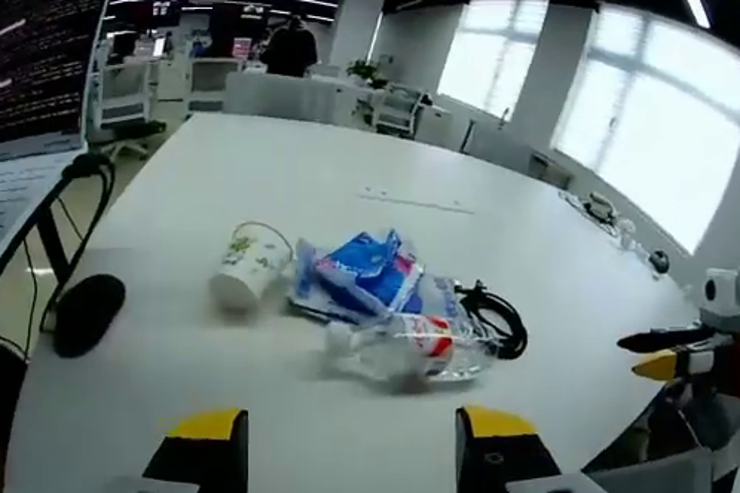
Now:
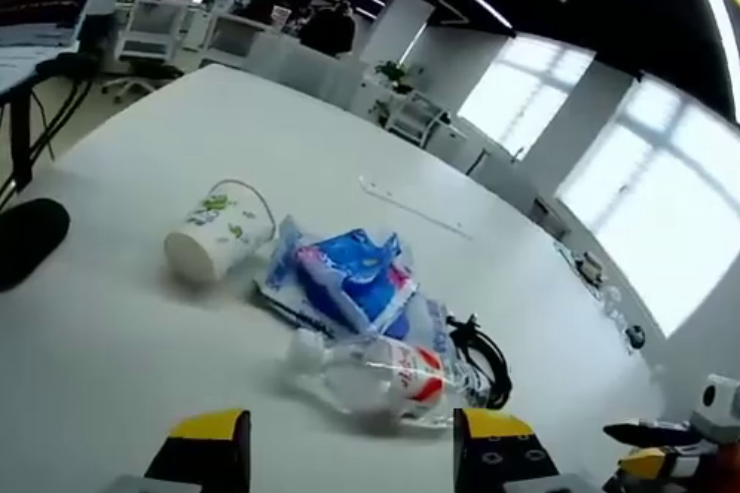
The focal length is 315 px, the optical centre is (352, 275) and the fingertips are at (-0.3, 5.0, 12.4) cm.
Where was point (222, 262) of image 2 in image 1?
[257, 288]
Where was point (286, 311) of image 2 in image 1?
[317, 313]
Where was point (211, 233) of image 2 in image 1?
[244, 268]
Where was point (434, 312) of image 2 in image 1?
[442, 286]
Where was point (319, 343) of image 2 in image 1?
[349, 330]
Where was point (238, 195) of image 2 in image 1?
[256, 233]
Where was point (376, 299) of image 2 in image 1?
[388, 286]
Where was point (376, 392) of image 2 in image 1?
[400, 358]
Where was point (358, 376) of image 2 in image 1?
[384, 349]
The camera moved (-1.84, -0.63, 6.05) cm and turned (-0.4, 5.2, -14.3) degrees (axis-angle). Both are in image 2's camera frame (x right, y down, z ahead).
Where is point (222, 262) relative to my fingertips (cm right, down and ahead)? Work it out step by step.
In image 1: (257, 288)
Lens distortion: small
Corrected for the turn = (257, 288) rotated by (0.4, -5.2, 14.3) degrees = (225, 258)
Disparity in y = 258 - 262 = -4 px, too small to triangulate
Depth: about 21.4 cm
Right of the camera: about -9.4 cm
Down from the camera: about -0.9 cm
From the fingertips = (right, down, depth) - fingertips = (-9.4, -0.9, 21.4) - (-0.3, 5.0, 12.4) = (-9.1, -5.9, 9.0) cm
Between the fingers? no
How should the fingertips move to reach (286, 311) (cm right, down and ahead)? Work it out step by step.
In image 1: (317, 313)
Lens distortion: small
Corrected for the turn = (317, 313) rotated by (0.4, -5.2, 14.3) degrees = (280, 298)
Disparity in y = 298 - 311 = -13 px
Pixels from centre = 298 - 275 = 23 px
Depth = (focal length * move down - pixels from centre * move ahead) / disparity = (315 * (-0.63) - 23 * 6.05) / (-13) = (-198.45 - 139.15) / (-13) = -337.6 / (-13) = 26.0 cm
Right of the camera = (x - centre x) * depth / focal length = (286 - 352) * 26.0 / 315 = -5.4 cm
Down from the camera = (y - centre y) * depth / focal length = (311 - 275) * 26.0 / 315 = 3.0 cm
From the fingertips = (right, down, depth) - fingertips = (-5.4, 3.0, 26.0) - (-0.3, 5.0, 12.4) = (-5.1, -2.0, 13.6) cm
Between the fingers? no
